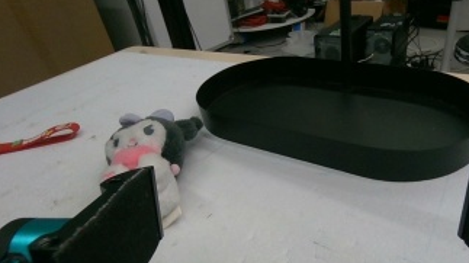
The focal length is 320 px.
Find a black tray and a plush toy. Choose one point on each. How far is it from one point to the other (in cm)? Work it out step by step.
Black tray: pixel (381, 122), depth ≈ 31.0 cm
Plush toy: pixel (145, 144), depth ≈ 24.5 cm
Offset in the image plane ≈ 20.7 cm
Depth offset = 31.0 - 24.5 = 6.5 cm
Straight-line distance = sqrt(offset in the image plane^2 + depth offset^2) = sqrt(20.7^2 + 6.5^2) = 21.7 cm
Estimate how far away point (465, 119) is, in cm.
29.1
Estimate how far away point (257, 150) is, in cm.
30.3
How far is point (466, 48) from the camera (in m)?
0.947
